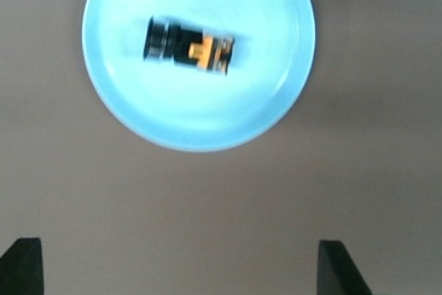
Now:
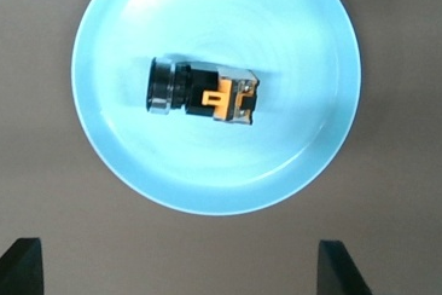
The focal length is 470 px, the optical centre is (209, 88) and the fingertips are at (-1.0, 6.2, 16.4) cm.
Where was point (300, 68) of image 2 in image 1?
[267, 35]
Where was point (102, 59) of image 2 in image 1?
[107, 18]
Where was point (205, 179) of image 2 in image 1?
[187, 120]
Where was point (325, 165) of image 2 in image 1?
[284, 113]
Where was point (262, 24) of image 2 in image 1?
out of view
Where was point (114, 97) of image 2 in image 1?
[115, 49]
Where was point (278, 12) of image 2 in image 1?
out of view
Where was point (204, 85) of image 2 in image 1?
[191, 41]
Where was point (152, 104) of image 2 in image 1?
[148, 55]
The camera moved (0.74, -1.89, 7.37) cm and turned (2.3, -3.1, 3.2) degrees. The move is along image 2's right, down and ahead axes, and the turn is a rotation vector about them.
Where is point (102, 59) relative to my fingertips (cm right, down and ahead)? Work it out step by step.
In image 1: (107, 18)
Lens distortion: small
Without the rotation = (107, 18) rotated by (-2.3, 3.1, -3.2) degrees = (131, 43)
Disparity in x = 131 - 102 = 29 px
Pixels from centre = 131 - 209 = -78 px
Depth = (focal length * move right - pixels from centre * move ahead) / disparity = (470 * 0.74 - (-78) * 7.37) / 29 = (347.8 - (-574.86)) / 29 = 922.66 / 29 = 31.8 cm
Right of the camera = (x - centre x) * depth / focal length = (102 - 209) * 31.8 / 470 = -7.2 cm
Down from the camera = (y - centre y) * depth / focal length = (59 - 88) * 31.8 / 470 = -2.0 cm
From the fingertips = (right, down, depth) - fingertips = (-7.2, -2.0, 31.8) - (-1.0, 6.2, 16.4) = (-6.2, -8.2, 15.4) cm
Between the fingers? no
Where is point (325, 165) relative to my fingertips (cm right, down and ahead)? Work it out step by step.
In image 1: (284, 113)
Lens distortion: small
Without the rotation = (284, 113) rotated by (-2.3, 3.1, -3.2) degrees = (312, 127)
Disparity in y = 127 - 165 = -38 px
Pixels from centre = 127 - 88 = 39 px
Depth = (focal length * move down - pixels from centre * move ahead) / disparity = (470 * (-1.89) - 39 * 7.37) / (-38) = (-888.3 - 287.43) / (-38) = -1175.73 / (-38) = 30.9 cm
Right of the camera = (x - centre x) * depth / focal length = (325 - 209) * 30.9 / 470 = 7.6 cm
Down from the camera = (y - centre y) * depth / focal length = (165 - 88) * 30.9 / 470 = 5.1 cm
From the fingertips = (right, down, depth) - fingertips = (7.6, 5.1, 30.9) - (-1.0, 6.2, 16.4) = (8.6, -1.1, 14.5) cm
Between the fingers? no
